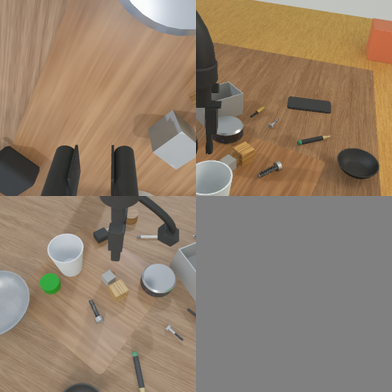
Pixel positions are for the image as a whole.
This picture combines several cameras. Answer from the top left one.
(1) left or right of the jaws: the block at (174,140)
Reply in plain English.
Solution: Looks like right.
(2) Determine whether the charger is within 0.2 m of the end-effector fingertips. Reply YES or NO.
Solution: YES.
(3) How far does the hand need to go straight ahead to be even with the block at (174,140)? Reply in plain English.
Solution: 0.017 m along the approach axis.
